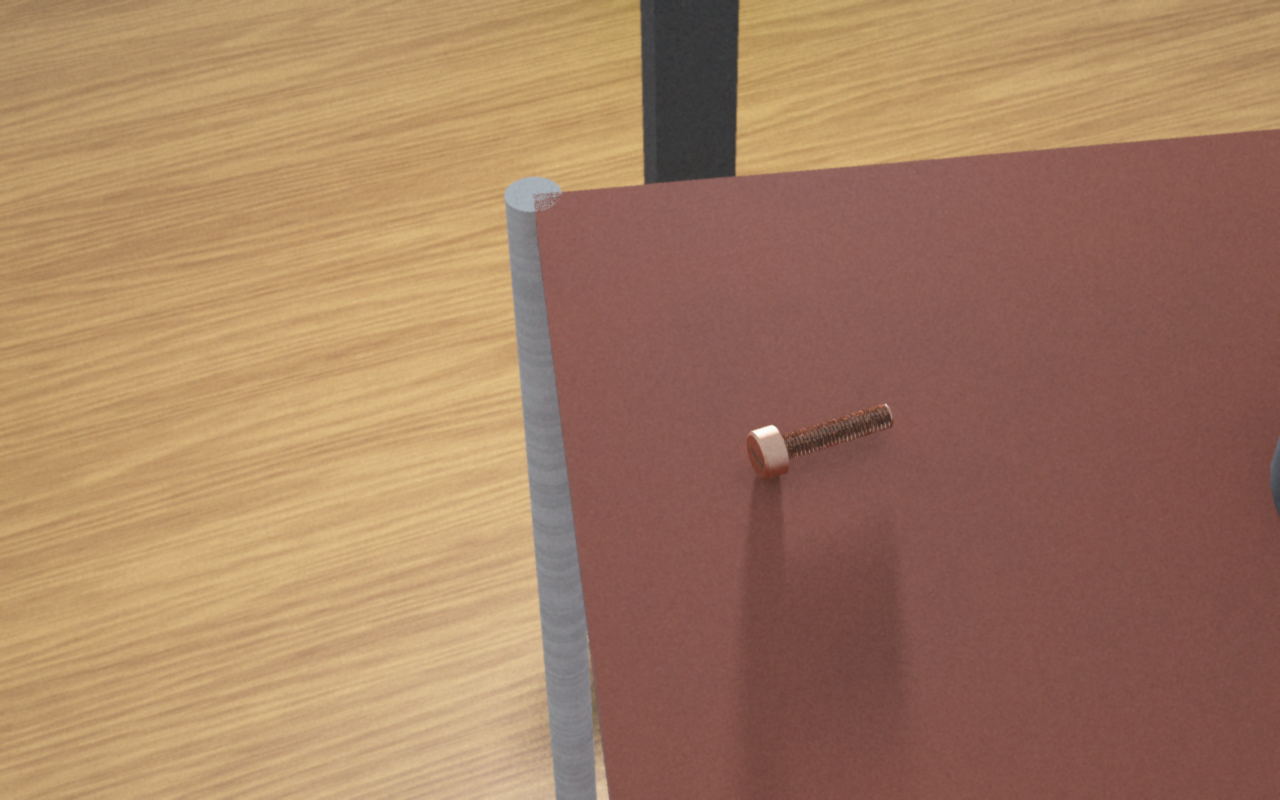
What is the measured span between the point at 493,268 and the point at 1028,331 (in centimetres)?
221.5

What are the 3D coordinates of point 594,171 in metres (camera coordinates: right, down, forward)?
(-0.066, -0.330, 2.729)

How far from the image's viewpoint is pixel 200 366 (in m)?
2.441

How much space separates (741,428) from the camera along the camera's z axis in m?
0.365

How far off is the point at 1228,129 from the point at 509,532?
128.4 cm

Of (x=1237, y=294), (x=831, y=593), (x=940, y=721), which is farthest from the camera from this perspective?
(x=1237, y=294)

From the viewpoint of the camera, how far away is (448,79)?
9.532ft

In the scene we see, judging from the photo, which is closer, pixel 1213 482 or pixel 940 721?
pixel 940 721

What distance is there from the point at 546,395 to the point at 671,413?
90mm

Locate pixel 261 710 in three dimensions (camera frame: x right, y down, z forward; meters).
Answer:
(-0.409, 0.336, 2.040)

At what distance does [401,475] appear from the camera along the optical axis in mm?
2293

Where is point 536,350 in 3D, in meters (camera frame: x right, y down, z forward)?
(-0.024, -0.012, 0.443)

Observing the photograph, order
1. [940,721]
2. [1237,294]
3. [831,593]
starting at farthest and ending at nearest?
[1237,294], [831,593], [940,721]

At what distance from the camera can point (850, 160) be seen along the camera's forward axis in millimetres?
2736

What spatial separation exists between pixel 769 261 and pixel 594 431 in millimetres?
62

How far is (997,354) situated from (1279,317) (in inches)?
2.35

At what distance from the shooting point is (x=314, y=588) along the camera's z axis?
216.5 cm

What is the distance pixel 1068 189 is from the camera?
1.368 feet

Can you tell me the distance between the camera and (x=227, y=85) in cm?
290.5

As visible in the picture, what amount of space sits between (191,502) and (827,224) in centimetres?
195.2

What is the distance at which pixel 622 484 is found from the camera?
0.354 m

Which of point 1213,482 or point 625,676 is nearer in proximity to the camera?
point 625,676

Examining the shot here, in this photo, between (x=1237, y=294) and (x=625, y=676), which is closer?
(x=625, y=676)
